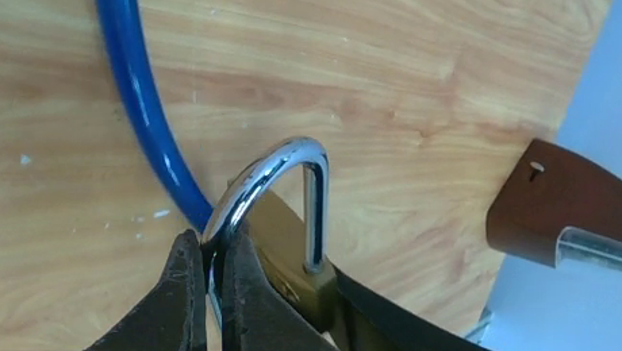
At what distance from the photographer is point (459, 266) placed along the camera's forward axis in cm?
61.1

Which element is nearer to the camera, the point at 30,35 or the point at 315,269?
the point at 30,35

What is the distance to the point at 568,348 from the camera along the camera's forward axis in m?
0.77

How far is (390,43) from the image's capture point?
332 mm

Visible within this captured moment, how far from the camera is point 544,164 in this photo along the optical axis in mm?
618

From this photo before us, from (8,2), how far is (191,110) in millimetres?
86

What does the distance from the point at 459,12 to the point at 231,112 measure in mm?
202

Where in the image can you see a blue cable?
[118, 24]

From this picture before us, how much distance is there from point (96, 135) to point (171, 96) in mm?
34

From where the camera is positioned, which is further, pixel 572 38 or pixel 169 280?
pixel 572 38

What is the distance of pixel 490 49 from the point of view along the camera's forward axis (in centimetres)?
45.2

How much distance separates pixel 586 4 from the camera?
59.9cm

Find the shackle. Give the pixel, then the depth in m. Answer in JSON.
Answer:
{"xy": [273, 162], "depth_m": 0.146}

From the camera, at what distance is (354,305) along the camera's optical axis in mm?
217

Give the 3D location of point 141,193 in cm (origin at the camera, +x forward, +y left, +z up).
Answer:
(22.2, 6.7, -0.7)

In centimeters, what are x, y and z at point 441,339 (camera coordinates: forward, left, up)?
(20.8, -4.4, -5.6)

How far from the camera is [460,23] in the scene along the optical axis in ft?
1.29

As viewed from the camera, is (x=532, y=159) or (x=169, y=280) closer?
(x=169, y=280)

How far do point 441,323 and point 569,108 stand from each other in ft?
1.04
